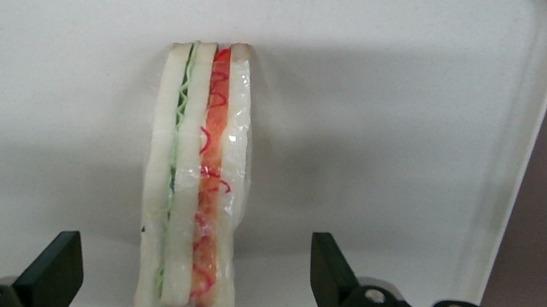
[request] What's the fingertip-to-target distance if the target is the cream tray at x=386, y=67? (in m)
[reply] 0.153
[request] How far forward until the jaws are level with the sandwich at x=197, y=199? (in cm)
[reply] 1.6
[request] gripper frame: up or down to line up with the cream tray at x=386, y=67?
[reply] up
